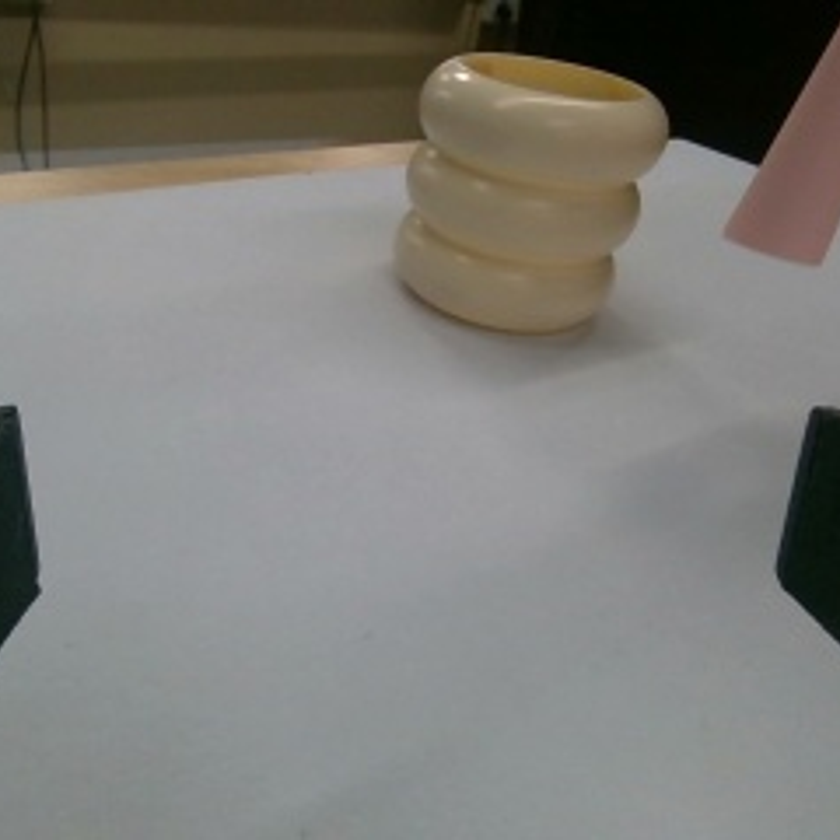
[request] The holder at (530, 194) — how wide is it in reality?
[reply] 9.8 cm
[request] Estimate how far from the lens the holder at (530, 194) is.
[reply] 30.2 cm
